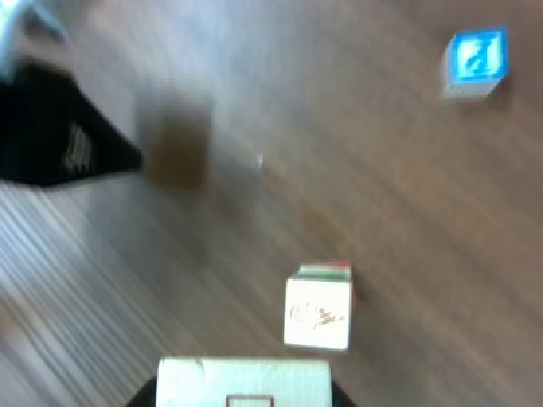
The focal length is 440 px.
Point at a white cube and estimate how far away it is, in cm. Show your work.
Location: (477, 51)
Edges: (475, 31), (475, 98)
Apparent size = 98 - 31 = 67 px
Real size ≈ 4.2 cm
Distance = focal length * real size / apparent size = 440 * 4.2 / 67 = 27.6 cm
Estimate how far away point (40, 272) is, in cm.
37.7
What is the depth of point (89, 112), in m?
0.265
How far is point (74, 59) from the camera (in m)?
0.373
